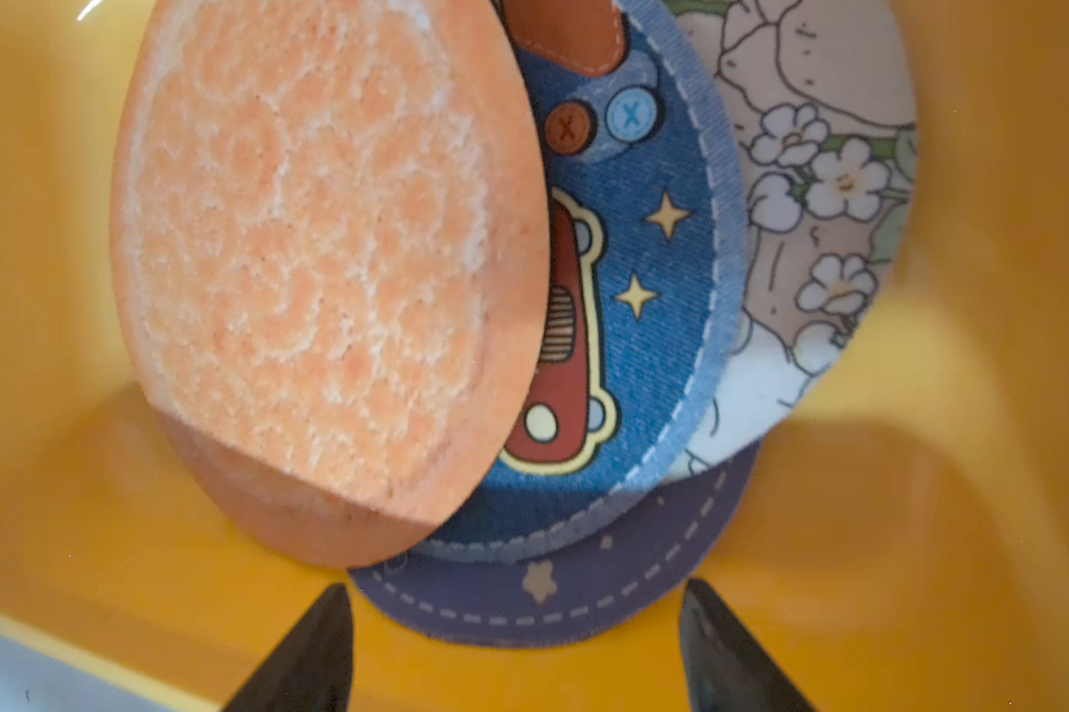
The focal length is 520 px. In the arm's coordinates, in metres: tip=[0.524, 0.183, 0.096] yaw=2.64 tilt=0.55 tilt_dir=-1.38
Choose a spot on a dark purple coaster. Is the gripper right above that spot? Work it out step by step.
Dark purple coaster: pixel (548, 600)
Going straight down, the gripper lands at: (601, 499)
Offset right in the image ≈ -0.015 m
Offset up in the image ≈ -0.029 m
Image right, in the arm's axes = (cos(yaw), sin(yaw)) = (cos(2.64), sin(2.64)) = (-0.877, 0.481)
Image up, in the arm's axes = (-sin(yaw), cos(yaw)) = (-0.481, -0.877)
Move = offset right · image right + offset up · image up = -0.015 · (-0.877, 0.481) + (-0.029) · (-0.481, -0.877) = (0.027, 0.018) m
New position = tip + move = (0.524, 0.183) + (0.027, 0.018) = (0.551, 0.201) m
Length of the move = √(0.027² + 0.018²) = 0.032 m
Lined up (within 0.02 m)? 0.032 ≥ 0.02, so no
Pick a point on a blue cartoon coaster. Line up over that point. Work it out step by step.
Blue cartoon coaster: pixel (631, 116)
Going straight down, the gripper lands at: (601, 499)
Offset right in the image ≈ 0.008 m
Offset up in the image ≈ 0.096 m
Image right, in the arm's axes = (cos(yaw), sin(yaw)) = (cos(2.64), sin(2.64)) = (-0.877, 0.481)
Image up, in the arm's axes = (-sin(yaw), cos(yaw)) = (-0.481, -0.877)
Move = offset right · image right + offset up · image up = 0.008 · (-0.877, 0.481) + 0.096 · (-0.481, -0.877) = (-0.053, -0.080) m
New position = tip + move = (0.524, 0.183) + (-0.053, -0.080) = (0.471, 0.103) m
Length of the move = √((-0.053)² + (-0.080)²) = 0.096 m
Lined up to begin with (within 0.02 m)? 0.096 ≥ 0.02, so no
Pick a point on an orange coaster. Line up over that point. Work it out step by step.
Orange coaster: pixel (331, 255)
Going straight down, the gripper lands at: (601, 499)
Offset right in the image ≈ -0.083 m
Offset up in the image ≈ 0.064 m
Image right, in the arm's axes = (cos(yaw), sin(yaw)) = (cos(2.64), sin(2.64)) = (-0.877, 0.481)
Image up, in the arm's axes = (-sin(yaw), cos(yaw)) = (-0.481, -0.877)
Move = offset right · image right + offset up · image up = -0.083 · (-0.877, 0.481) + 0.064 · (-0.481, -0.877) = (0.042, -0.096) m
New position = tip + move = (0.524, 0.183) + (0.042, -0.096) = (0.566, 0.087) m
Length of the move = √(0.042² + (-0.096)²) = 0.105 m
Lined up to begin with (within 0.02 m)? 0.105 ≥ 0.02, so no
